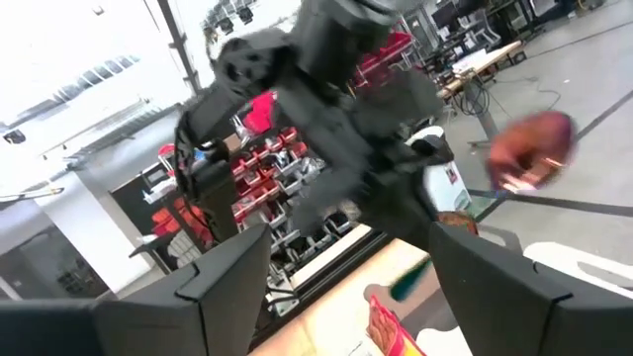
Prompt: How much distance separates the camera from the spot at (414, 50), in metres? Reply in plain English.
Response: The distance from the camera to the spot at (414, 50) is 5.05 metres.

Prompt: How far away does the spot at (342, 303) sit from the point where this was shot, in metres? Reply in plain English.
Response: The distance from the camera to the spot at (342, 303) comes out to 0.63 metres.

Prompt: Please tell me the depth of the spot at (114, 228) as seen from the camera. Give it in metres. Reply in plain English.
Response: The range from the camera to the spot at (114, 228) is 4.65 metres.

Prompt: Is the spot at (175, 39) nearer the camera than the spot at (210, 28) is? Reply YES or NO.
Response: YES

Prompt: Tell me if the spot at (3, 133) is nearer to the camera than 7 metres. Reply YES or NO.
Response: YES

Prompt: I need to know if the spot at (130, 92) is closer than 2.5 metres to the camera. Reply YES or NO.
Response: NO

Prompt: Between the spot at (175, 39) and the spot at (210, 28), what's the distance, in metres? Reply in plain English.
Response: Measured in 3D, the distance from the spot at (175, 39) to the spot at (210, 28) is 1.53 metres.

